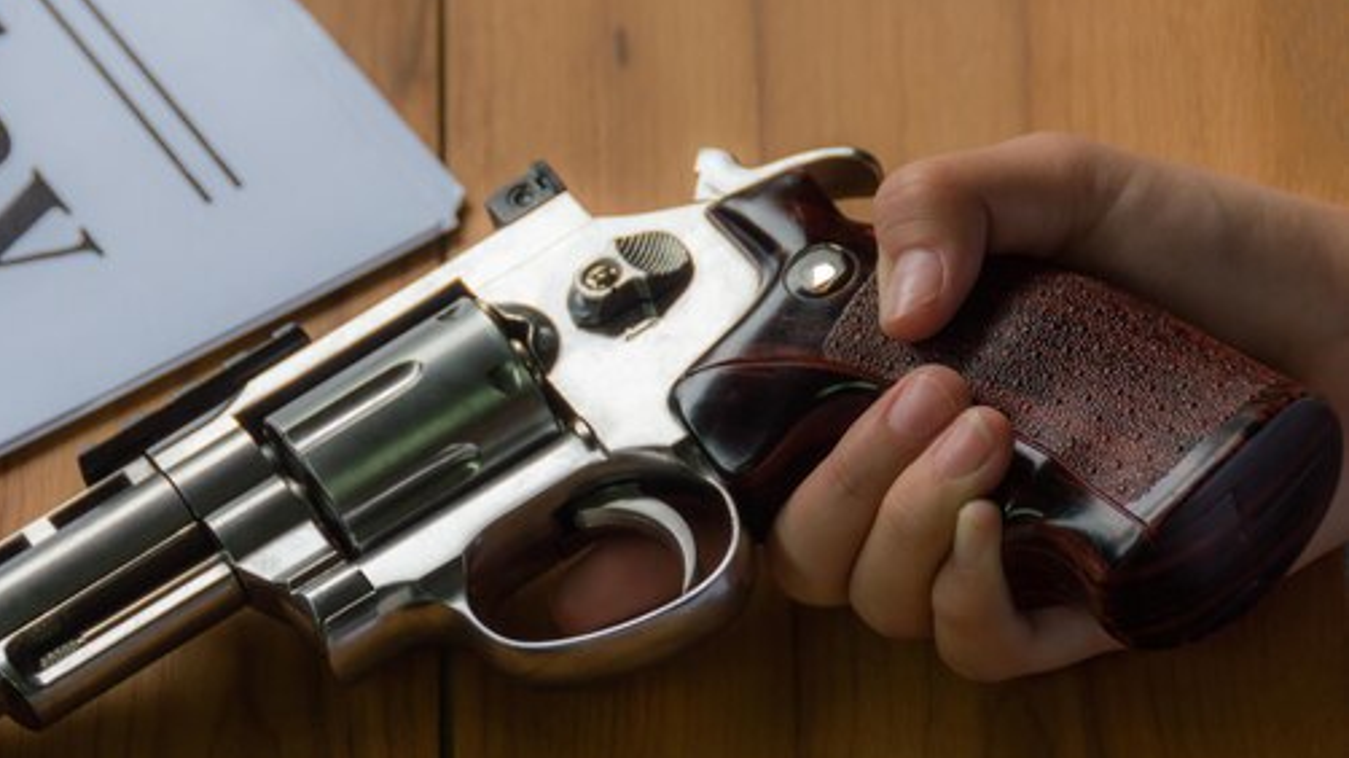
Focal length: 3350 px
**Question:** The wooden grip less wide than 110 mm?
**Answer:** yep

